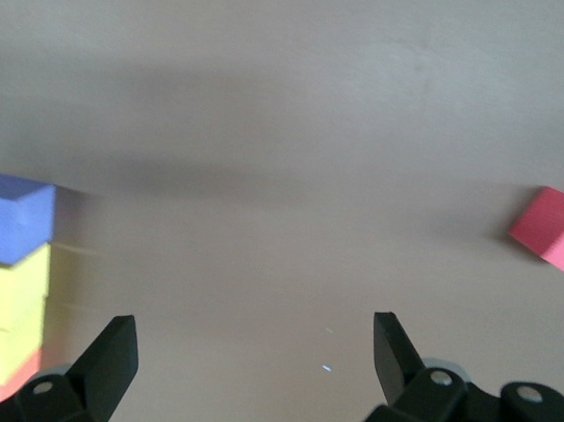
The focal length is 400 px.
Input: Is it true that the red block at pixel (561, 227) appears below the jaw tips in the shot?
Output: No.
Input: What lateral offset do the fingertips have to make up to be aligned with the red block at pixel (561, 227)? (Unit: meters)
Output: Probably 0.258 metres right.
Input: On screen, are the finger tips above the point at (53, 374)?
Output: Yes.
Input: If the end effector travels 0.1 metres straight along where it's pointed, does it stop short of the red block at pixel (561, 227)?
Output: Yes
